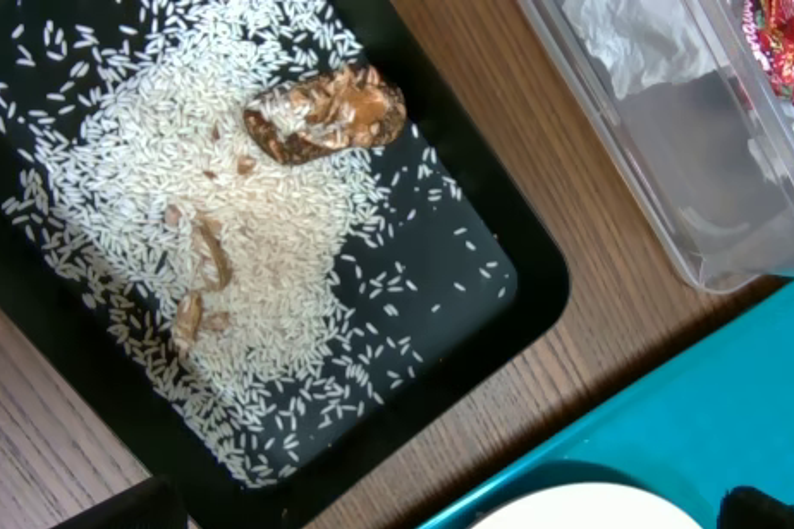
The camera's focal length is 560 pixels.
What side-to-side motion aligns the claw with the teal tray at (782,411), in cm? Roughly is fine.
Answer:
Right by 19 cm
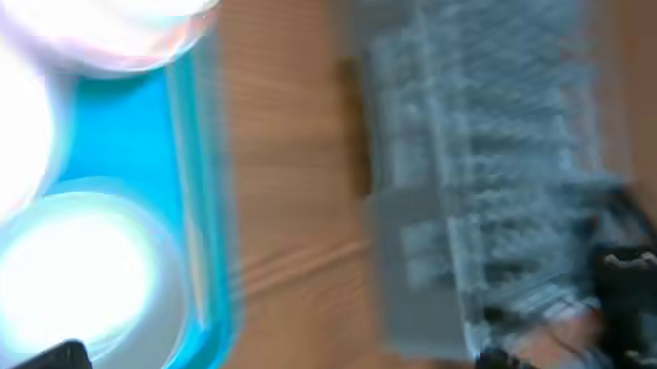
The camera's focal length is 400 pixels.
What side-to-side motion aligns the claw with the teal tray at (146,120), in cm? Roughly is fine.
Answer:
Left by 10 cm
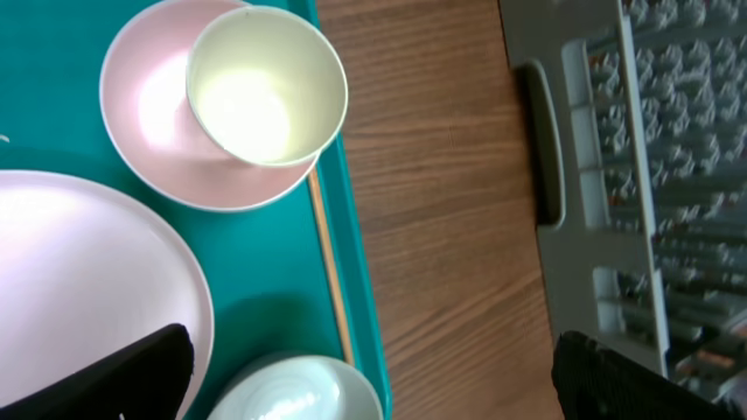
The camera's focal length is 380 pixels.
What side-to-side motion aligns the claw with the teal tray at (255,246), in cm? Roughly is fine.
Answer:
Left by 8 cm
